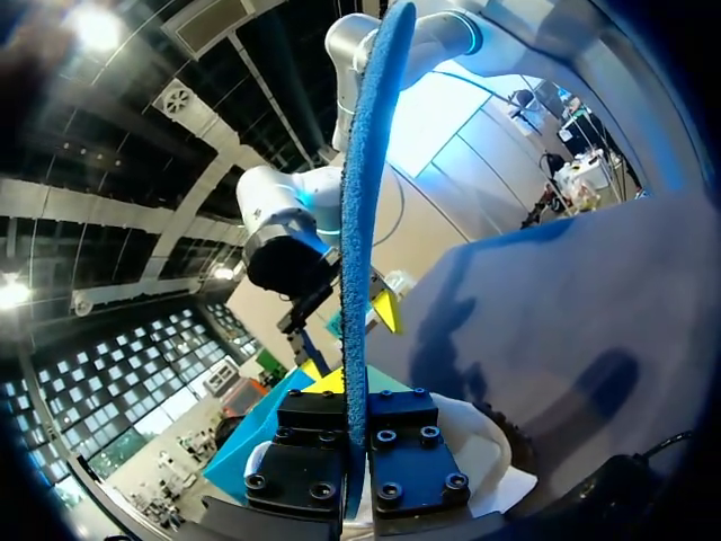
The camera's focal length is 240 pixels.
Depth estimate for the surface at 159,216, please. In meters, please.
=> 4.486 m
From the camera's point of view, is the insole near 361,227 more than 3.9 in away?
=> no
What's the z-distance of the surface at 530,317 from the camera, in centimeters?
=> 25.6 cm
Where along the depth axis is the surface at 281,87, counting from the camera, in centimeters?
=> 448.8 cm
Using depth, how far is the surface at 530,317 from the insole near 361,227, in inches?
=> 12.2 in
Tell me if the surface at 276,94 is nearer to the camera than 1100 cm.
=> yes
